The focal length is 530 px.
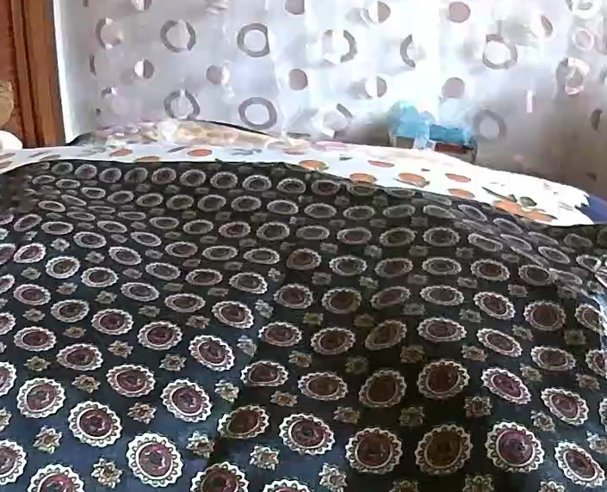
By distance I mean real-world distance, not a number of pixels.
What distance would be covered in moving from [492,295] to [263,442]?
10.7 centimetres

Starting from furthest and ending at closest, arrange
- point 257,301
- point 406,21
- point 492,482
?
point 406,21, point 257,301, point 492,482

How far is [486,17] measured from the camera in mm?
1923

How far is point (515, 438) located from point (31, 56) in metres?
1.499

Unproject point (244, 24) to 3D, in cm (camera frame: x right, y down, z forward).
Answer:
(-21.4, -92.0, 208.5)

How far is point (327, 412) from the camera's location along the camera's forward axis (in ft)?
0.563

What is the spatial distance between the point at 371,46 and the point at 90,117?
1259 mm

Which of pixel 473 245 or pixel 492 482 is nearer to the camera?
pixel 492 482

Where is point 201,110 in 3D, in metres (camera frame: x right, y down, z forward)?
(-0.413, -0.596, 2.265)

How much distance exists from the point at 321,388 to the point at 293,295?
0.049m

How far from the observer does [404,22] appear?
1.999 meters

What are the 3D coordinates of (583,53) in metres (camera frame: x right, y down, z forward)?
(1.097, -0.848, 1.889)

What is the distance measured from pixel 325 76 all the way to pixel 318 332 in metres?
2.064

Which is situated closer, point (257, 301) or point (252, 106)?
point (257, 301)

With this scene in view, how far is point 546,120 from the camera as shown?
6.677 feet

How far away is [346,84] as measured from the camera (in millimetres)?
2136

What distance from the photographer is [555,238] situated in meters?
0.256

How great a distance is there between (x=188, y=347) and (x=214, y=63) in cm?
216.2

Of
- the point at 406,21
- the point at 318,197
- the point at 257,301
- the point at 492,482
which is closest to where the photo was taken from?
the point at 492,482

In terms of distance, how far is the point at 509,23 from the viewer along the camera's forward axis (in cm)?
191.2

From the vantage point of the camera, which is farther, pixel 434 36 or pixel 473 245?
pixel 434 36

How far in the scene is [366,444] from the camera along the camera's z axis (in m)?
0.159

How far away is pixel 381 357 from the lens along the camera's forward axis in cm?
18.7
